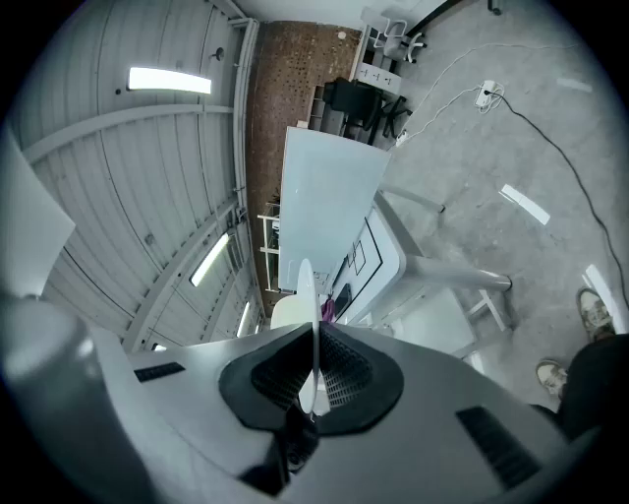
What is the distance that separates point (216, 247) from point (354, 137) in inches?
126.65

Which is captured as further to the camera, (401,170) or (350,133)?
(350,133)

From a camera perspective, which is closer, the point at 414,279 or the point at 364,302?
the point at 414,279

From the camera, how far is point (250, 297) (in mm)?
4583

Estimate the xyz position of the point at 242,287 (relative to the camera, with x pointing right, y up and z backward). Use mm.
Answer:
(-2422, -1207, -4449)

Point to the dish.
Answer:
(307, 294)

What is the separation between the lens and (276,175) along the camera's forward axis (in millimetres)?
2985

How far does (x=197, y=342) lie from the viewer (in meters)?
2.339

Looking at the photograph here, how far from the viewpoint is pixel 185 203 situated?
1824 millimetres

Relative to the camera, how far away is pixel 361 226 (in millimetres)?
435

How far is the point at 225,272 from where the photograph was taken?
11.754 feet

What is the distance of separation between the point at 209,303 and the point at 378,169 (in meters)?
3.952

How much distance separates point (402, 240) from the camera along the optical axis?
0.462 metres

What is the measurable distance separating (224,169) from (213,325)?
3521 millimetres

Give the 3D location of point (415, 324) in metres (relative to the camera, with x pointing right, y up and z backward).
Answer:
(0.429, -0.321, -0.540)

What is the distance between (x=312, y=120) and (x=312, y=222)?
9.444 feet

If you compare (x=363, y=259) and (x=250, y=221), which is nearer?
(x=363, y=259)

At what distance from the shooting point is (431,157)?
98.2cm
